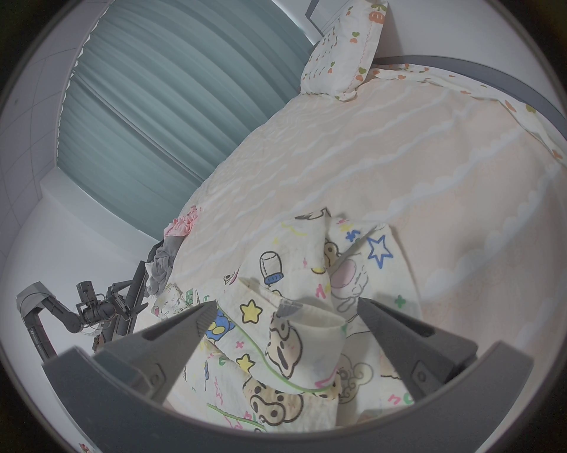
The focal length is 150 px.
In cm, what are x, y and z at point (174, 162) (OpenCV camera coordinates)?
(-117.5, -69.8, 135.7)

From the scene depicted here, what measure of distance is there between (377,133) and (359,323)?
0.805ft

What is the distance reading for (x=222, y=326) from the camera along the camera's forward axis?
132mm

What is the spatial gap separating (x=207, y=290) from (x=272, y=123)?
0.86m

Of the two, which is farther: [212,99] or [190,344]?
[212,99]

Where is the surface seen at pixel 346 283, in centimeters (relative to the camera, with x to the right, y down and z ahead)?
(5.5, 4.9, 12.2)

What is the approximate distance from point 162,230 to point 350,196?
2756 millimetres

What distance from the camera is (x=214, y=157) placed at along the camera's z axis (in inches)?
55.64

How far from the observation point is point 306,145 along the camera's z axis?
30.2cm

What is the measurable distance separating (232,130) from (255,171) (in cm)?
115.6

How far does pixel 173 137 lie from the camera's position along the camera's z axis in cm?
118.5

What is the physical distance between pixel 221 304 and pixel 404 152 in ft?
0.90

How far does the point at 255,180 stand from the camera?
0.39 meters

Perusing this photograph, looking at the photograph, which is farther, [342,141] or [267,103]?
[267,103]

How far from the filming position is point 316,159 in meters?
0.25

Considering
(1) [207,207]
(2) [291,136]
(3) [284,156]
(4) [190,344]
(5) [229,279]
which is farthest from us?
(1) [207,207]

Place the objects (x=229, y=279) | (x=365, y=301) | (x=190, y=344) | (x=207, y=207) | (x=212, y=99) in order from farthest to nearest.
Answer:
(x=212, y=99) → (x=207, y=207) → (x=229, y=279) → (x=365, y=301) → (x=190, y=344)

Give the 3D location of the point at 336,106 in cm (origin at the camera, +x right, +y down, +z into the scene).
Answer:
(14.5, -32.7, 33.7)

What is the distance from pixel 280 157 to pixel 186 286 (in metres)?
0.41

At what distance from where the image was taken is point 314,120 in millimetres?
365

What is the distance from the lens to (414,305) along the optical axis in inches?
3.10

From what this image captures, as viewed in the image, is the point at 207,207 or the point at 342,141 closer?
the point at 342,141

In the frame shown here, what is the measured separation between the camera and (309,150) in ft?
0.93
